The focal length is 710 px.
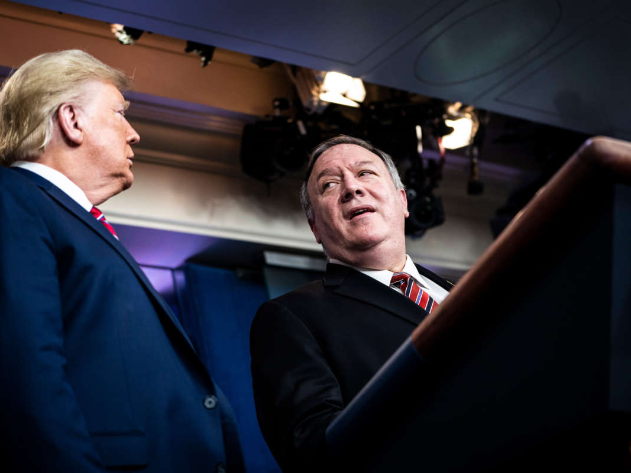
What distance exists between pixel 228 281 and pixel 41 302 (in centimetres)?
359

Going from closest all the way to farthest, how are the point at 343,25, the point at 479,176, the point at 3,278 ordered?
the point at 3,278, the point at 343,25, the point at 479,176

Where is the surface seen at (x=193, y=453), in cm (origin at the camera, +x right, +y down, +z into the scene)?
(-20, 35, 117)

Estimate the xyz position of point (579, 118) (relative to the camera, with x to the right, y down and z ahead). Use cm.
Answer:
(133, -60, 364)

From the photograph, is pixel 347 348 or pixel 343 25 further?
pixel 343 25

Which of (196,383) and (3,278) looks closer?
(3,278)

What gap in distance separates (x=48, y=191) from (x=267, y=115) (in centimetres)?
287

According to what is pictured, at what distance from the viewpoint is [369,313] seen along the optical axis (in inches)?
52.2

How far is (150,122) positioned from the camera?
4127 mm

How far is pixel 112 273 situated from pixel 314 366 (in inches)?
14.7

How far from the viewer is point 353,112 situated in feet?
15.2

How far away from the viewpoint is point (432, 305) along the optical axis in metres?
1.40

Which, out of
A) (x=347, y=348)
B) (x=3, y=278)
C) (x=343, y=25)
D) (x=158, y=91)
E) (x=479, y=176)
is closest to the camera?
(x=3, y=278)

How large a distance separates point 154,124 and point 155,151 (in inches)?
6.1

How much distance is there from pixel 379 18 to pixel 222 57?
5.59 ft

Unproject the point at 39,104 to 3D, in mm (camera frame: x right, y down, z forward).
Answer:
(-543, -260, 1397)

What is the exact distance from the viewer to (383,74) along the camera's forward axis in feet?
10.5

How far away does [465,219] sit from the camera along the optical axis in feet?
16.6

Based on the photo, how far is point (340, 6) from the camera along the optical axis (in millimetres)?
2696

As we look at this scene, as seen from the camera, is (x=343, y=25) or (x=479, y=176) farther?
(x=479, y=176)

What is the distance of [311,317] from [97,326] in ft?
1.26

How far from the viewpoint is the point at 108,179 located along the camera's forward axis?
4.61ft

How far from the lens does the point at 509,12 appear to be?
2870 millimetres
